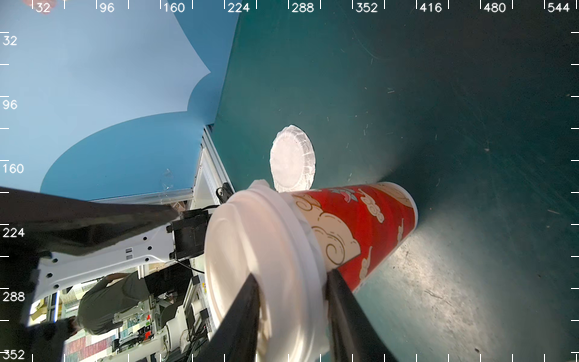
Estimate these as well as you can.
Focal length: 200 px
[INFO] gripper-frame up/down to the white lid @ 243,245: Up by 2.3 centimeters
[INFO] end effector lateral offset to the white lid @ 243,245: Left by 2.0 centimeters
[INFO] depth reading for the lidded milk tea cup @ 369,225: 12.6 centimeters
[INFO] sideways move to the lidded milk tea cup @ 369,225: Right by 4.9 centimeters
